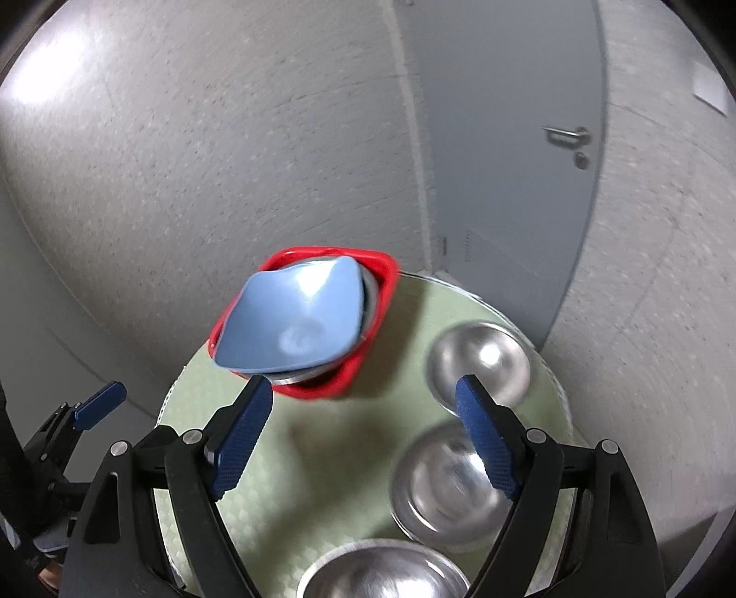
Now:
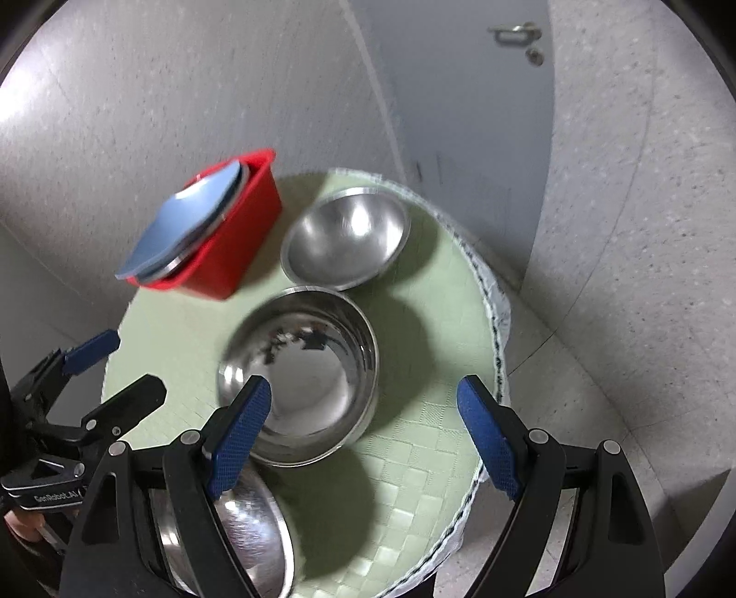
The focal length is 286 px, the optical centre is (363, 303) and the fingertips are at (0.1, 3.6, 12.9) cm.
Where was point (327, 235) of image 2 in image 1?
[457, 361]
